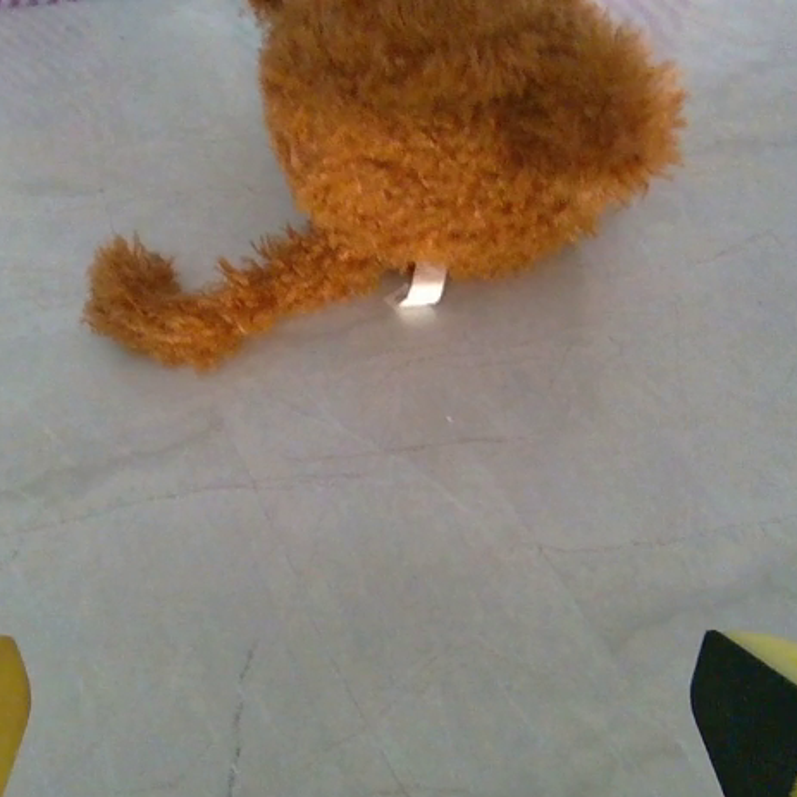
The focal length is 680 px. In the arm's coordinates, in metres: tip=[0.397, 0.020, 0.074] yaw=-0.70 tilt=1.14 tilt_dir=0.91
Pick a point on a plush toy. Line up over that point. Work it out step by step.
Plush toy: pixel (458, 136)
Where the gripper would land: (384, 767)
Offset right in the image ≈ 0.026 m
Offset up in the image ≈ 0.126 m
Image right, in the arm's axes = (cos(yaw), sin(yaw)) = (cos(-0.70), sin(-0.70)) = (0.765, -0.644)
Image up, in the arm's axes = (-sin(yaw), cos(yaw)) = (0.644, 0.765)
Move = offset right · image right + offset up · image up = 0.026 · (0.765, -0.644) + 0.126 · (0.644, 0.765) = (0.101, 0.080) m
Goal = tip + move = (0.397, 0.020) + (0.101, 0.080) = (0.498, 0.100) m
Length of the move = √(0.101² + 0.080²) = 0.129 m
Lined up before the move (within 0.02 m)? 0.129 ≥ 0.02, so no
